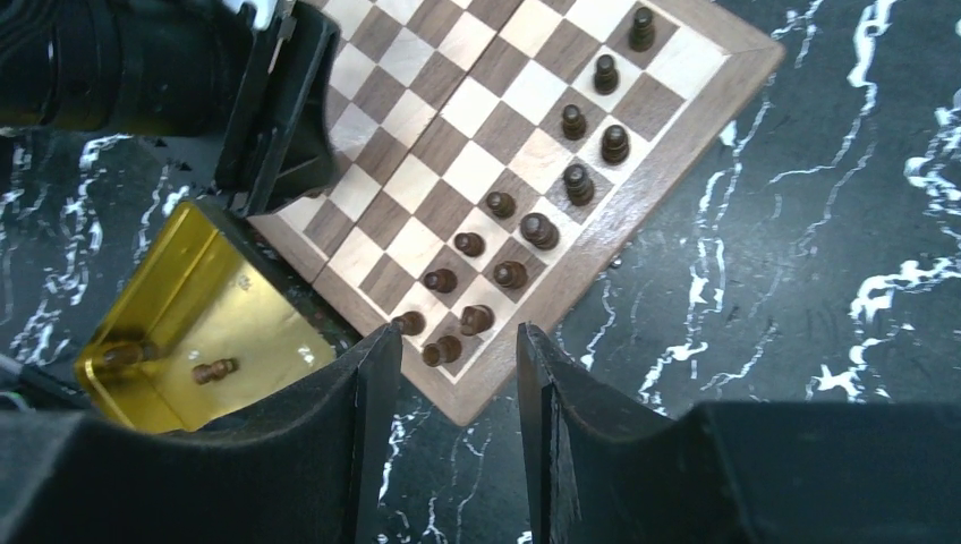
[request] Give the lateral move that would center the gripper on the board at pixel x=379, y=227.
[reply] 6 cm left
[request] am I lined up on the dark pawn at pixel x=605, y=70 to within 4 cm
[reply] No
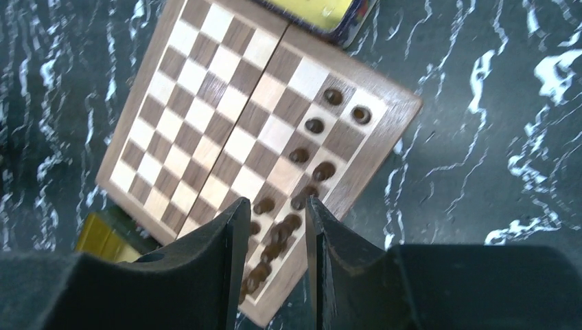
[request] Give the lateral move that would center the gripper on the board at pixel x=211, y=130.
[reply] 8 cm left
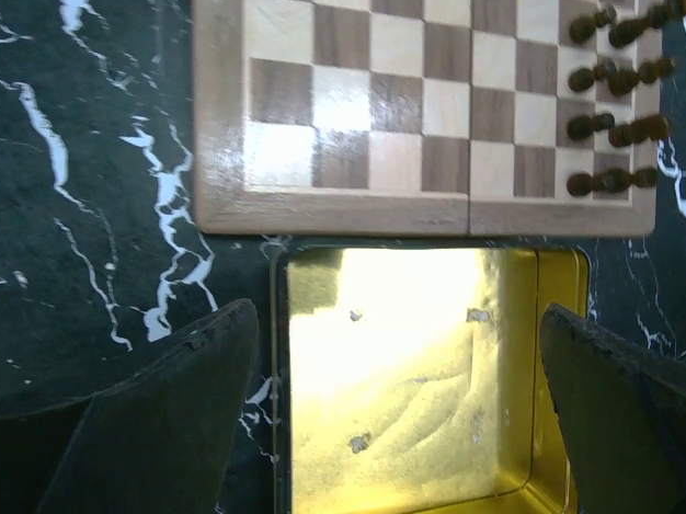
[request] Give the lateral move that would center the gripper on the dark pawn at pixel x=585, y=125.
[reply] 11 cm right
